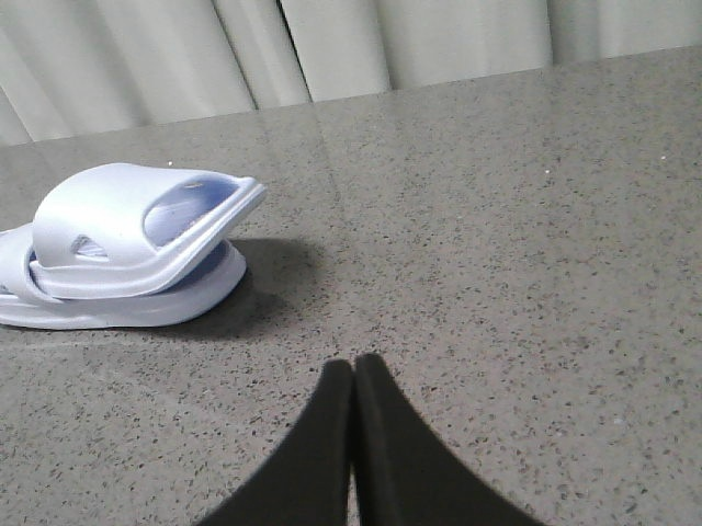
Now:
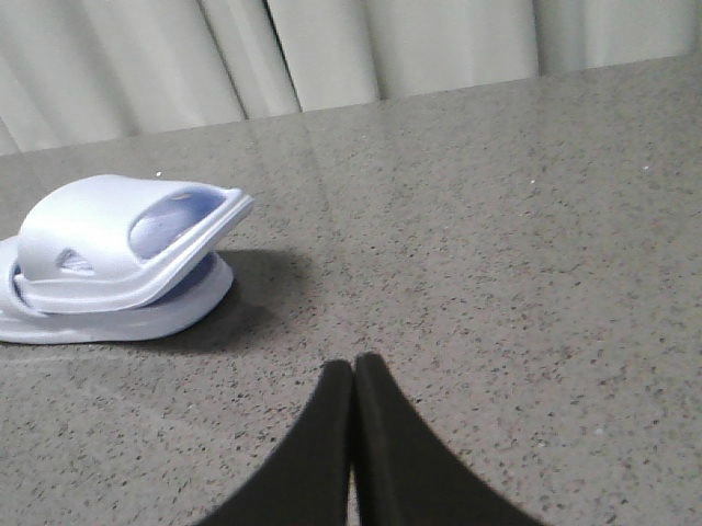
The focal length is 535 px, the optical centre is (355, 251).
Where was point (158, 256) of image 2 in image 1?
[172, 244]
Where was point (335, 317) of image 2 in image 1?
[348, 305]
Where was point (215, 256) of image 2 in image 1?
[228, 245]
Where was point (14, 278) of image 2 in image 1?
[29, 265]
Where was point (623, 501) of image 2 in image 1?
[643, 490]
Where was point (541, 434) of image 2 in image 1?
[558, 423]
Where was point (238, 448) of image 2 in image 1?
[254, 433]
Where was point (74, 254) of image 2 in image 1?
[88, 241]
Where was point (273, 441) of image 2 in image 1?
[287, 427]
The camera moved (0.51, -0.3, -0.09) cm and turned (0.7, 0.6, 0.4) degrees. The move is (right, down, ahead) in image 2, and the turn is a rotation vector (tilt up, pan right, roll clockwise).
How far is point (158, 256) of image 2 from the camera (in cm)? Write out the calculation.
Match in image 1: (172, 244)
Lens distortion: small
Corrected for the turn = (172, 244) rotated by (-0.7, -0.6, -0.4) degrees = (166, 252)
Disparity in x = 166 - 158 = 8 px, too small to triangulate
Depth ≈ 27.1 cm
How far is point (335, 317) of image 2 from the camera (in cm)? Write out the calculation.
Match in image 1: (348, 305)
Lens distortion: small
Corrected for the turn = (348, 305) rotated by (-0.7, -0.6, -0.4) degrees = (343, 312)
Disparity in x = 343 - 335 = 8 px, too small to triangulate
Depth ≈ 32.1 cm
